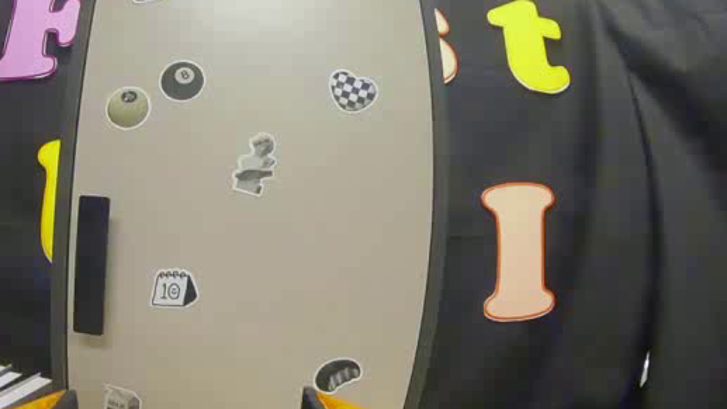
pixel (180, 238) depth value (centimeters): 39.3
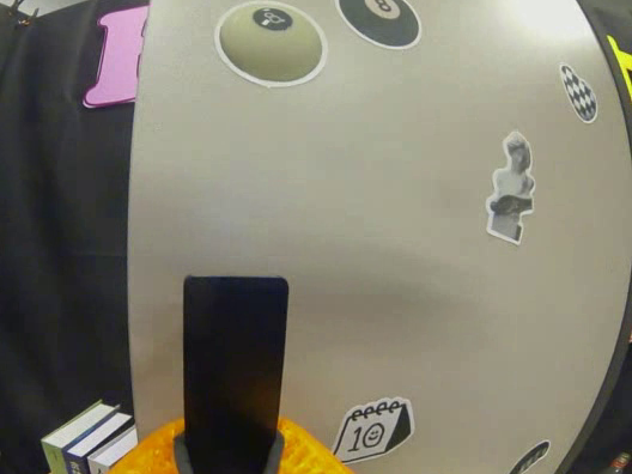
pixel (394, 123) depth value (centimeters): 17.0
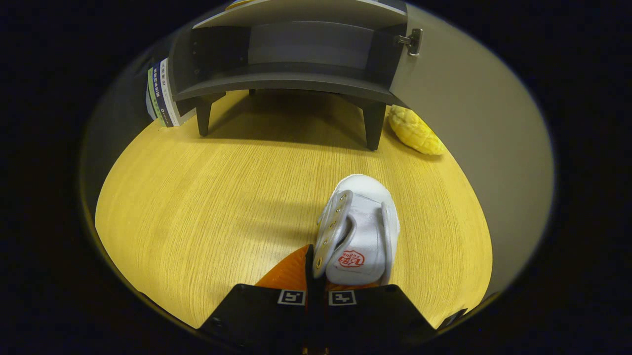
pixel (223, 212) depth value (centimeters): 17.6
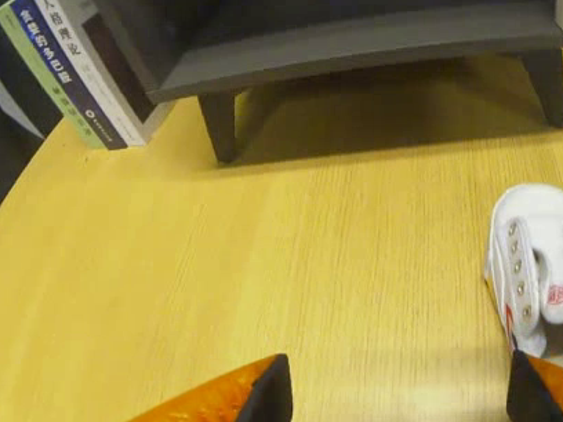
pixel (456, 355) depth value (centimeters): 26.7
